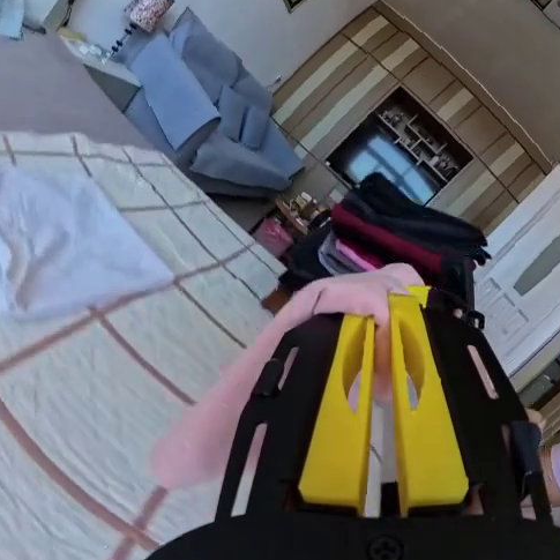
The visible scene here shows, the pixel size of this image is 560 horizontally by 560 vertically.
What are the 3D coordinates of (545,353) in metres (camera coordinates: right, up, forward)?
(1.894, -0.530, 1.764)

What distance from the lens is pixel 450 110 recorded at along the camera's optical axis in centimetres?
298.2

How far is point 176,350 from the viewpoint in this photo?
42.9cm

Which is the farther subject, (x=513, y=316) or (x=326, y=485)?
(x=513, y=316)

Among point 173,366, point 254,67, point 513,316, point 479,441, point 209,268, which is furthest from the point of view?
point 254,67

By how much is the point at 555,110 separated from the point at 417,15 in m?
1.82

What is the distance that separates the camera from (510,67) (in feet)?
7.28

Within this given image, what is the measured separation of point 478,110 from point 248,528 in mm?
4051

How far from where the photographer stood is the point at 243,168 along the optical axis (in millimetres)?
2397

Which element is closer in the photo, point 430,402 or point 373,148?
point 430,402

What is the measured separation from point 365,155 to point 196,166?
2281 mm

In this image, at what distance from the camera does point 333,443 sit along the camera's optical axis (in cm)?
6.9

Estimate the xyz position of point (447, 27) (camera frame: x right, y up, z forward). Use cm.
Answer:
(151.1, 270.4, 248.1)

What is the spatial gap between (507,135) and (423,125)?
0.99 meters

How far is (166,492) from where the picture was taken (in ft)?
0.85

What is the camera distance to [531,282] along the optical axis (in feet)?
5.71

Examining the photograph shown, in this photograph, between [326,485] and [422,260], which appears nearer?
[326,485]

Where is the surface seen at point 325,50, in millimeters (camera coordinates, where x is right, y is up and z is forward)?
(348, 2635, 3214)

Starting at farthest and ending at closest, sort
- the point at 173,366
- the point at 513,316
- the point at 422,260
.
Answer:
the point at 513,316 > the point at 422,260 > the point at 173,366

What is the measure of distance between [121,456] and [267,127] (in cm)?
330.0

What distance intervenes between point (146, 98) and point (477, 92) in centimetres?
329.2

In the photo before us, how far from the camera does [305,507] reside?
0.193ft

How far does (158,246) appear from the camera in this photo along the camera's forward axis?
594mm
